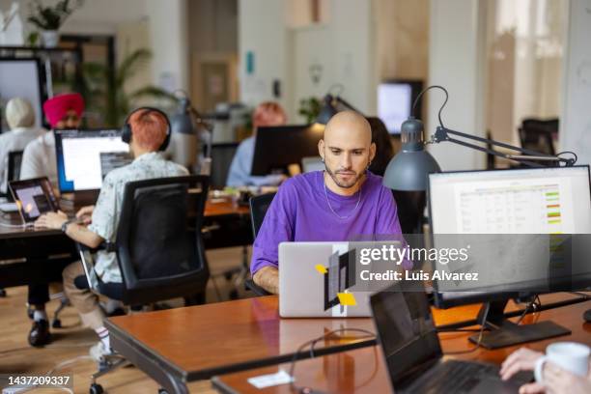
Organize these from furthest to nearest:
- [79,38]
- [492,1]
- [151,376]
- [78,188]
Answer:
[79,38]
[492,1]
[78,188]
[151,376]

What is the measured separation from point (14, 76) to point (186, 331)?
5612 millimetres

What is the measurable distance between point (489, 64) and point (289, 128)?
3.08m

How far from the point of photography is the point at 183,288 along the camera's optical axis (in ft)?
13.1

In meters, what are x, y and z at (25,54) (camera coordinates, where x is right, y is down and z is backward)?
(-2.67, -1.41, -7.99)

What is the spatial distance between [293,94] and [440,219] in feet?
24.9

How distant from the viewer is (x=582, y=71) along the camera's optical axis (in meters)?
5.34

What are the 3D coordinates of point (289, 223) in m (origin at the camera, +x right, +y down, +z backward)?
(-0.02, 0.09, -2.86)

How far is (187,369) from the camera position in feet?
6.63

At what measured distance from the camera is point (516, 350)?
2.23m

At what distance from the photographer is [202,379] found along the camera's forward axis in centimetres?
201

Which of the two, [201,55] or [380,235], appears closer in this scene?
[380,235]

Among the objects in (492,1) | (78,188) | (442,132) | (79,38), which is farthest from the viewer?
(79,38)

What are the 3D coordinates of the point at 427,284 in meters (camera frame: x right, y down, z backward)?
(0.40, 0.26, -2.42)

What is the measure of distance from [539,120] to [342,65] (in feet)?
8.02

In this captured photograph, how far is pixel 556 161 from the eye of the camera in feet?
8.82

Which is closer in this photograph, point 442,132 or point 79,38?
point 442,132

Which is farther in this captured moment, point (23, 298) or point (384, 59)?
point (384, 59)

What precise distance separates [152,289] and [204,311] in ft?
4.55

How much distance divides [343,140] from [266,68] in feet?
24.7

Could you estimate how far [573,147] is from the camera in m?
5.44

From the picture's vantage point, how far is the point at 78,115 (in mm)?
5328

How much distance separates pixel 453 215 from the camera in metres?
2.27
